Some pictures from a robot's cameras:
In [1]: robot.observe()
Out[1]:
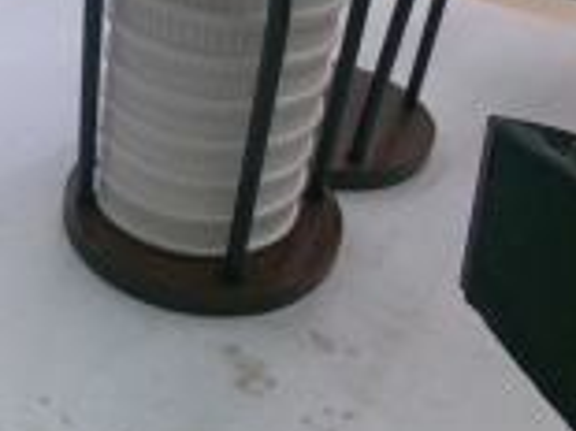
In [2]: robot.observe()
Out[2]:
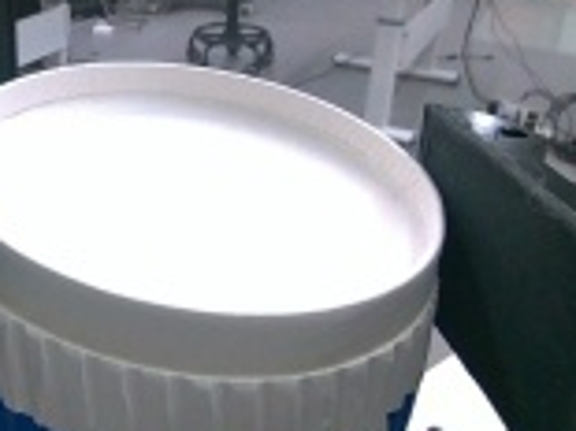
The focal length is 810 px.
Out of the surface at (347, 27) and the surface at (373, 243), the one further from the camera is the surface at (347, 27).
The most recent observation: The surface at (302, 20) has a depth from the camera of 408 centimeters.
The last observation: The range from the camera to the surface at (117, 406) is 8 centimeters.
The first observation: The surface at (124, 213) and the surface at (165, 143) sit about 4 centimeters from each other.
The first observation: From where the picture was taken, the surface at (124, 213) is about 29 centimeters away.
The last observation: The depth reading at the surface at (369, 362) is 8 centimeters.
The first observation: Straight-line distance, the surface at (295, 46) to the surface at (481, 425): 13 centimeters.
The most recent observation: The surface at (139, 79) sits 12 centimeters from the camera.
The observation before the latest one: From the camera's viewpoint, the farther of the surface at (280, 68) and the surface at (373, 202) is the surface at (373, 202).
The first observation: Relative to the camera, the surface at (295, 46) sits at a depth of 25 centimeters.
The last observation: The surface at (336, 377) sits 8 centimeters from the camera.
